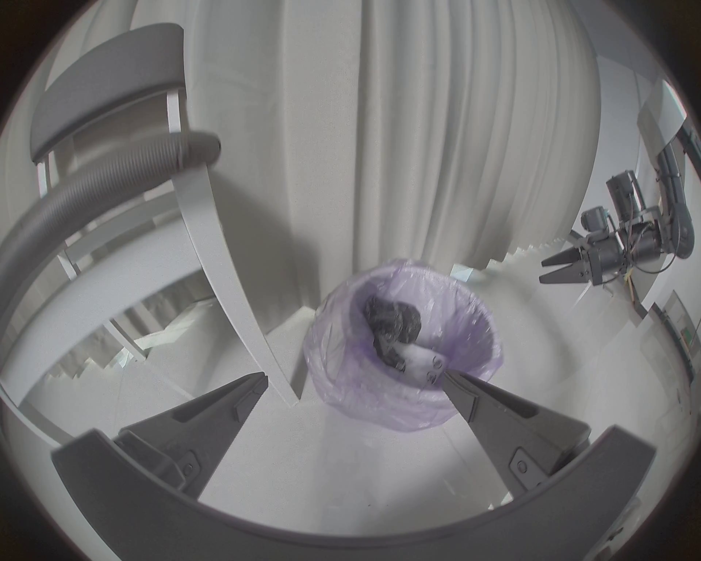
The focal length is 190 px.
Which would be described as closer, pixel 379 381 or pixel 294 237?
pixel 379 381

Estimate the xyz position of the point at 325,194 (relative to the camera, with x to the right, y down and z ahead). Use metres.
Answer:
(-0.043, -0.159, 0.322)

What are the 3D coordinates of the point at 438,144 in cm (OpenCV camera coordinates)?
(16.9, -25.9, 28.6)

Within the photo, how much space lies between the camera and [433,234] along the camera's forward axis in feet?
1.480

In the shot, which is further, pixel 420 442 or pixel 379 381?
pixel 420 442

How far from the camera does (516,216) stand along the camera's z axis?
1.912 feet

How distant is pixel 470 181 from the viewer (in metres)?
0.436

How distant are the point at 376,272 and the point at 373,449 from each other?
0.334 meters

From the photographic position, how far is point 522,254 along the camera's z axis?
3.071 feet

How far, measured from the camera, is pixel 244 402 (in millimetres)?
68

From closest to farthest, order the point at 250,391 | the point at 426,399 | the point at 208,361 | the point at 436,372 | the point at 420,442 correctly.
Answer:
the point at 250,391 < the point at 426,399 < the point at 436,372 < the point at 420,442 < the point at 208,361

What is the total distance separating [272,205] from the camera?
1.075 ft

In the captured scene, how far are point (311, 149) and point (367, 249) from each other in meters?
0.258

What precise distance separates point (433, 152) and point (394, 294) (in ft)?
0.927

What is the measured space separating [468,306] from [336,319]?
0.221m

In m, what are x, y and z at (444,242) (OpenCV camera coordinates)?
(0.306, -0.126, 0.561)

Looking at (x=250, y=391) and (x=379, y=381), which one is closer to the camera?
(x=250, y=391)

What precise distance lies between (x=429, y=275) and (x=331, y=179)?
9.57 inches

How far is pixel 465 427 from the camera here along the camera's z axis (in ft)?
0.993

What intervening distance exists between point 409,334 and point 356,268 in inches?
7.89

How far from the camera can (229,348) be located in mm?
436

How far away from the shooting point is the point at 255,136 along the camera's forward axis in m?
0.238

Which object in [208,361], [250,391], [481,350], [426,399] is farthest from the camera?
[208,361]
